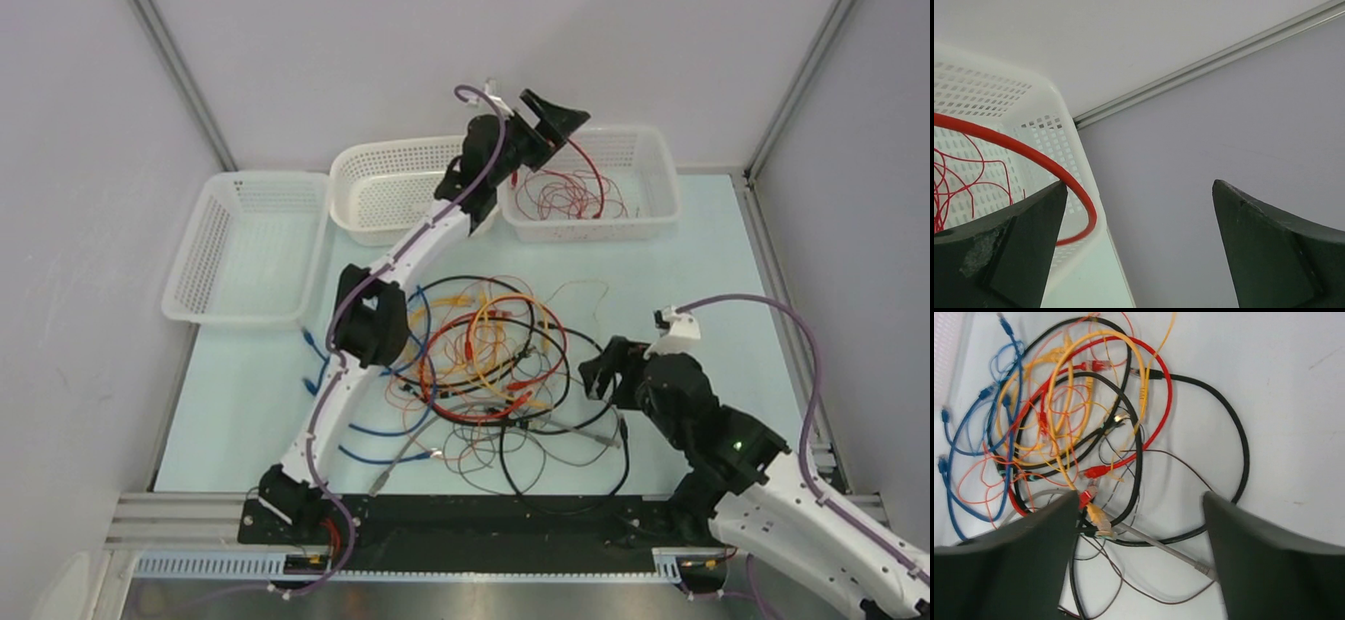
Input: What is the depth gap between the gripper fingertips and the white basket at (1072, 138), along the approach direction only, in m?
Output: 0.192 m
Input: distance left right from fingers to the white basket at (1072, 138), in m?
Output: 0.107 m left
